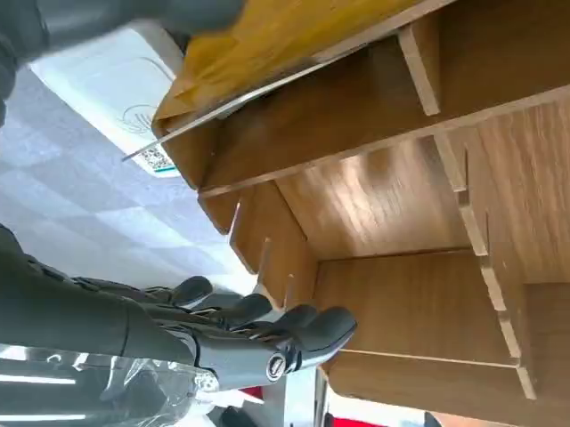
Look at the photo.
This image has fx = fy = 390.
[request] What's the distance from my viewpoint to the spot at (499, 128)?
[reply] 15.3 cm
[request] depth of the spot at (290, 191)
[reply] 21.2 cm
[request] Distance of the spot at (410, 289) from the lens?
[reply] 20.6 cm
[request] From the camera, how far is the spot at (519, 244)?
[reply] 18.7 cm
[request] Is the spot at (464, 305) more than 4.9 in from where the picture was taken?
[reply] yes
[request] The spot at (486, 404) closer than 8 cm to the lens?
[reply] no
